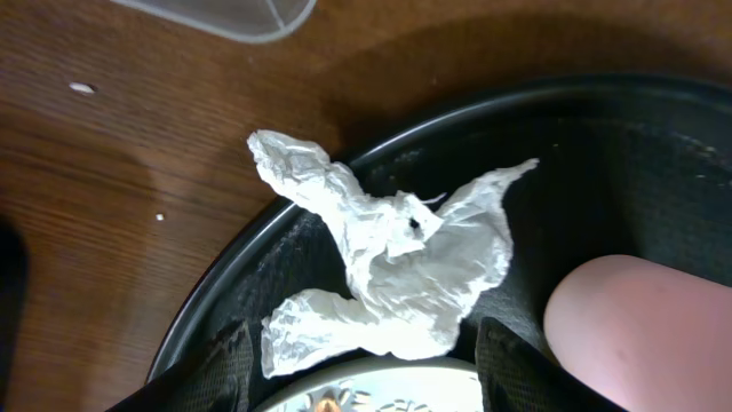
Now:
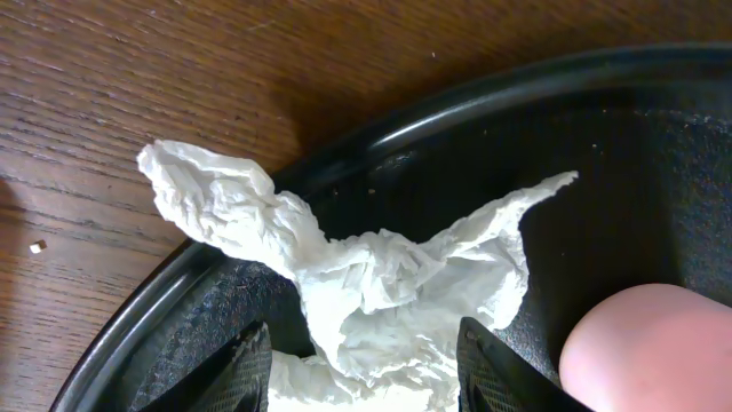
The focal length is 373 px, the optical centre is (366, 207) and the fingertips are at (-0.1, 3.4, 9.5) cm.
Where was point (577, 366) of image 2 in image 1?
[555, 318]
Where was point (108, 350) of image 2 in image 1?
[207, 288]
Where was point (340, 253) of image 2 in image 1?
[372, 202]
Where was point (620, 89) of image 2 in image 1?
[568, 104]
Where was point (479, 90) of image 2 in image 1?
[463, 103]
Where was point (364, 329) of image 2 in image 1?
[387, 274]
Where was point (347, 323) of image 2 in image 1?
[374, 268]
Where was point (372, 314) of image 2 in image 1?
[393, 263]
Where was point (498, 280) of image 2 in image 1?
[486, 243]
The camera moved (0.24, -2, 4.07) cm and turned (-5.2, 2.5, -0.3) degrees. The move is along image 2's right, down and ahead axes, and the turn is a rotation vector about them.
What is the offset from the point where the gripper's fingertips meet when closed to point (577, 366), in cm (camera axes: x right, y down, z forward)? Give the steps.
Match in image 1: (555, 318)
Lens distortion: small
Corrected for the turn = (555, 318) rotated by (5.2, -2.5, 0.3) degrees = (531, 281)
Disparity in y = 281 - 366 = -85 px
Pixels from centre = 281 - 207 = 74 px
Depth = (focal length · move down - pixels from centre · move ahead) / disparity = (373 · (-2) - 74 · 4.07) / (-85) = (-746 - 301.18) / (-85) = -1047.18 / (-85) = 12.3 cm
Right of the camera = (x - centre x) · depth / focal length = (577 - 366) · 12.3 / 373 = 7.0 cm
Down from the camera = (y - centre y) · depth / focal length = (366 - 207) · 12.3 / 373 = 5.2 cm
Offset = (right, down, depth) - fingertips = (7.0, 5.2, 12.3) - (-0.1, 3.4, 9.5) = (7.1, 1.8, 2.8) cm
Between the fingers? no
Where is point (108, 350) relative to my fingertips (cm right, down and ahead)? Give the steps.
Match in image 1: (207, 288)
Lens distortion: small
Corrected for the turn = (207, 288) rotated by (5.2, -2.5, 0.3) degrees = (190, 254)
Disparity in y = 254 - 350 = -96 px
Pixels from centre = 254 - 207 = 47 px
Depth = (focal length · move down - pixels from centre · move ahead) / disparity = (373 · (-2) - 47 · 4.07) / (-96) = (-746 - 191.29) / (-96) = -937.29 / (-96) = 9.8 cm
Right of the camera ≈ -6.9 cm
Down from the camera ≈ 3.8 cm
Offset = (right, down, depth) - fingertips = (-6.9, 3.8, 9.8) - (-0.1, 3.4, 9.5) = (-6.8, 0.4, 0.3) cm
Between the fingers? no
